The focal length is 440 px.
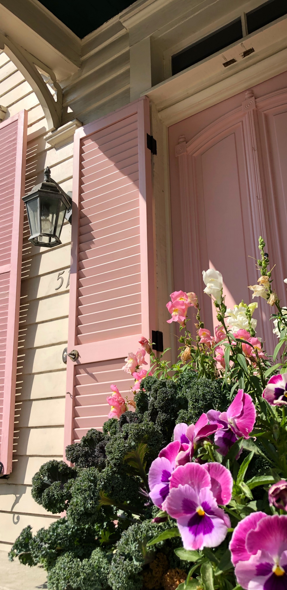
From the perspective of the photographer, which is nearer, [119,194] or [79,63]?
[119,194]

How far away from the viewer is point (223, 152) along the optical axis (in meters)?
2.57

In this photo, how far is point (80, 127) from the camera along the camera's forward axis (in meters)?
3.05

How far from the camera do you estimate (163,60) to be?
295 cm

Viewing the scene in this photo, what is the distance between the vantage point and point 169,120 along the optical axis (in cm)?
288

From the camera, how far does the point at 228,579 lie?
75cm

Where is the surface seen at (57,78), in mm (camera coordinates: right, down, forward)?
(-678, -1699, 3422)

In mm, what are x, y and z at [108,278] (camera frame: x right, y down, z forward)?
(-204, -95, 2570)

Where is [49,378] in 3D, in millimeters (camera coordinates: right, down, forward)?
(-608, 539, 2824)

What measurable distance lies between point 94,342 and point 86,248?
63cm

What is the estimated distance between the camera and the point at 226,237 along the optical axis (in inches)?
95.6

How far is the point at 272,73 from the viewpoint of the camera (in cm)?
244

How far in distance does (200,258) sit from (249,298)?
0.41m

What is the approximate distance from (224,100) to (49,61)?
1.44 metres

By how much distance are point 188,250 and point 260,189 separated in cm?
52

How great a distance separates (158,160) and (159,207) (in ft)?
1.07

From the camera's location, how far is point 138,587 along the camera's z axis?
31.8 inches

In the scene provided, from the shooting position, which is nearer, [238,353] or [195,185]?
[238,353]

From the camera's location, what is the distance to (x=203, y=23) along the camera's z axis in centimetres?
268

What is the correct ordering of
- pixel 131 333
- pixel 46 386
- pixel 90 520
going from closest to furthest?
1. pixel 90 520
2. pixel 131 333
3. pixel 46 386

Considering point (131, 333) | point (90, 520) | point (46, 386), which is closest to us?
point (90, 520)

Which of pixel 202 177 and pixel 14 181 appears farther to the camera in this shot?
pixel 14 181

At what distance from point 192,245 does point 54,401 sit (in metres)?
1.30
